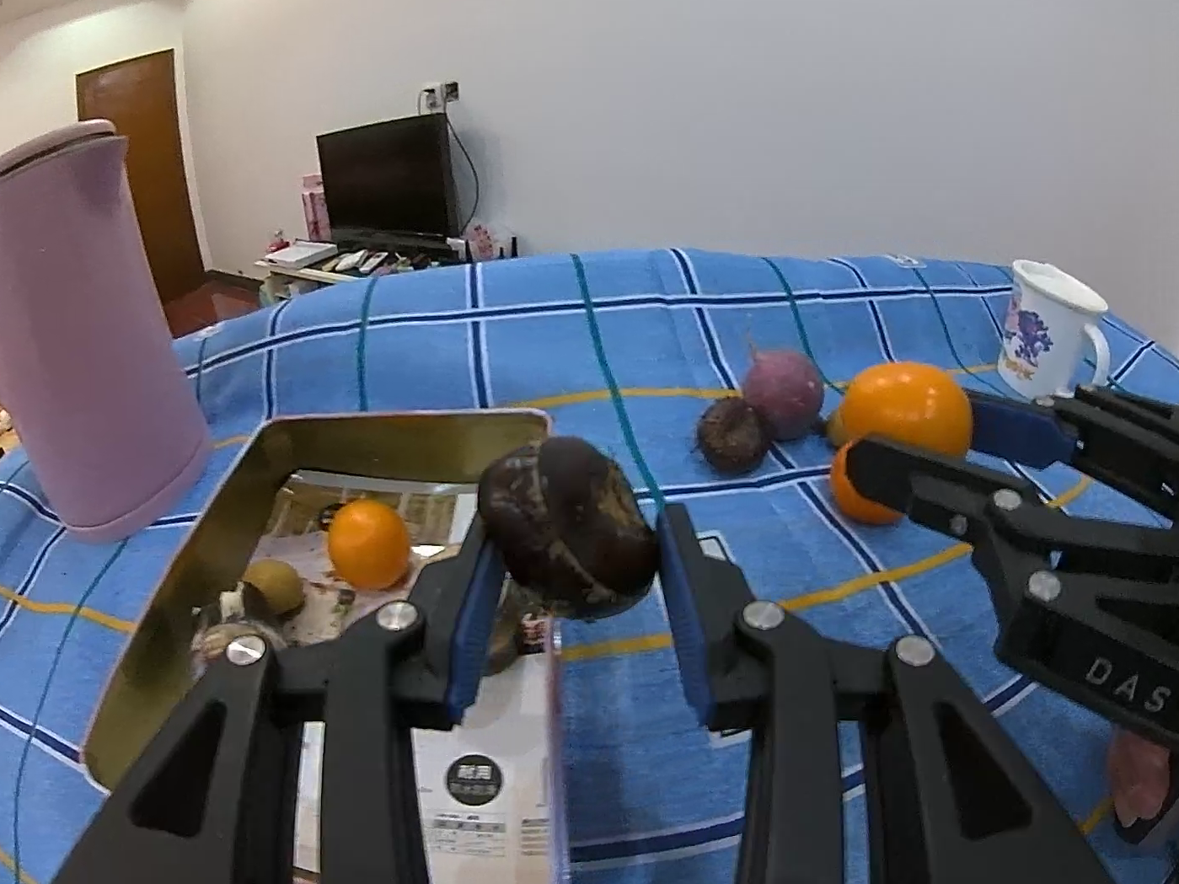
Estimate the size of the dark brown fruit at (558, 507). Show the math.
Actual span ≈ 3.9 cm
Edges: (527, 445), (611, 614)
Span in the image = √((611 - 527)² + (614 - 445)²) = 189 px
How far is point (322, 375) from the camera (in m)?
0.314
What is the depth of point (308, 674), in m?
0.065
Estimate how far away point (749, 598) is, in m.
0.084
